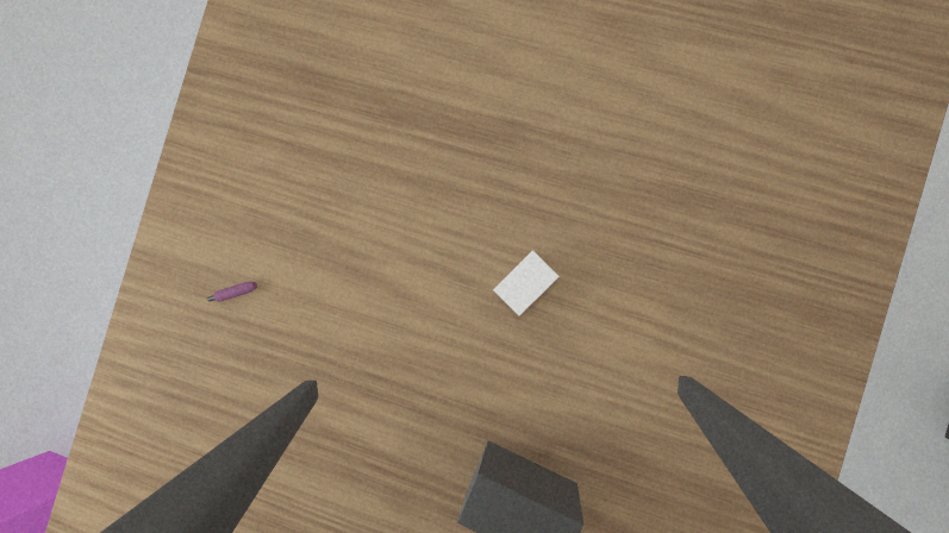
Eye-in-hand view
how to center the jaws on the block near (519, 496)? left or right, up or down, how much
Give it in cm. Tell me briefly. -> 1.9 centimeters right and 20.7 centimeters down.
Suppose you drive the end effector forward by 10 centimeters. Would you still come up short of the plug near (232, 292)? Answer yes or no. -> yes
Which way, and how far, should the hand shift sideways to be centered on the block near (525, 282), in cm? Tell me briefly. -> Probably 2.7 centimeters right.
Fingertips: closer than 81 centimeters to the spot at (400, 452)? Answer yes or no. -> yes
